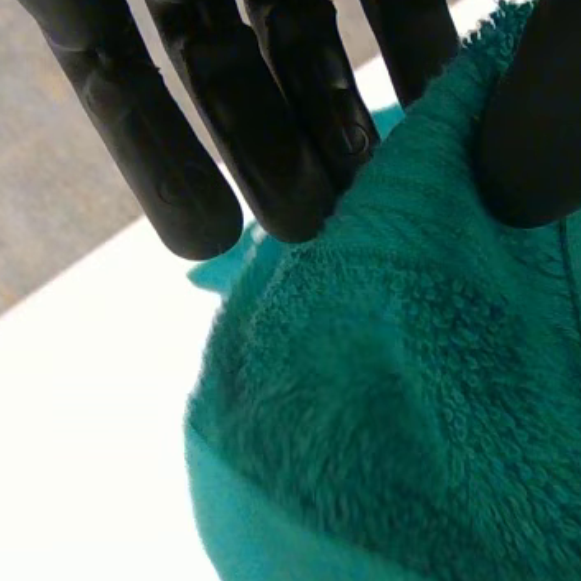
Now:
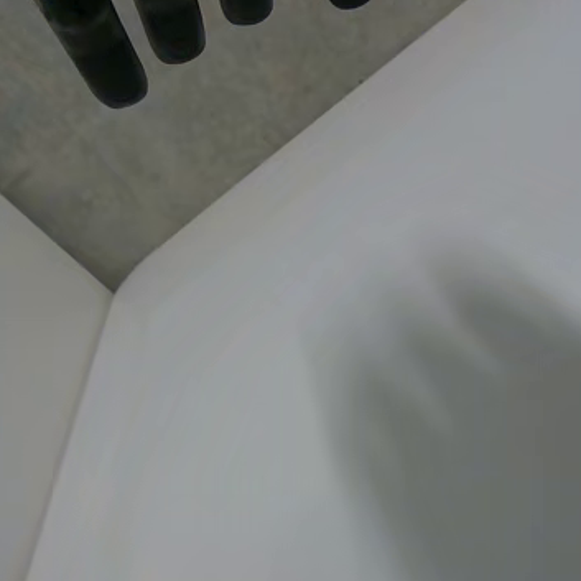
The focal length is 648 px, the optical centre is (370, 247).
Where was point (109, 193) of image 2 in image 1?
out of view
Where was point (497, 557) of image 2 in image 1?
out of view
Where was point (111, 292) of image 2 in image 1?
out of view
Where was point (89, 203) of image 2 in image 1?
out of view
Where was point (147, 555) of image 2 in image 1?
out of view
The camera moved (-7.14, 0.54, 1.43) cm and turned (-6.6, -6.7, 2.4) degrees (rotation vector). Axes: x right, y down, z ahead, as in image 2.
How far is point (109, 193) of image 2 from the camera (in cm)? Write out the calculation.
In image 1: out of view, so can't triangulate
Depth by eye ≈ 64.1 cm
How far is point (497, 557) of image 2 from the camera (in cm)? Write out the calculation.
In image 1: out of view, so can't triangulate
Depth by eye ≈ 17.8 cm
